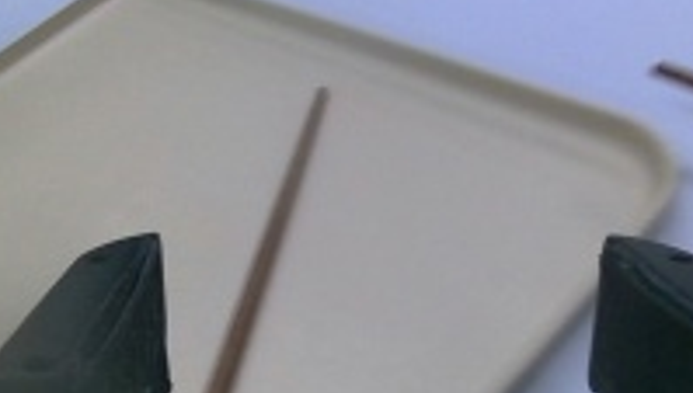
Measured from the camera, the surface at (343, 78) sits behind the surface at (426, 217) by 7.4 centimetres.
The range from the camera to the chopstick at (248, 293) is 27.3 centimetres.
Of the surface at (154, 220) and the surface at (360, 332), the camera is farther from the surface at (154, 220).
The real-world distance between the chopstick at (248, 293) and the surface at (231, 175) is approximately 6.8 centimetres.
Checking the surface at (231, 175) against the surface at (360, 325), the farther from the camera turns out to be the surface at (231, 175).
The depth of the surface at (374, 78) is 34.3 centimetres.
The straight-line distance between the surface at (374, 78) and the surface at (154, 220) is 11.5 centimetres.
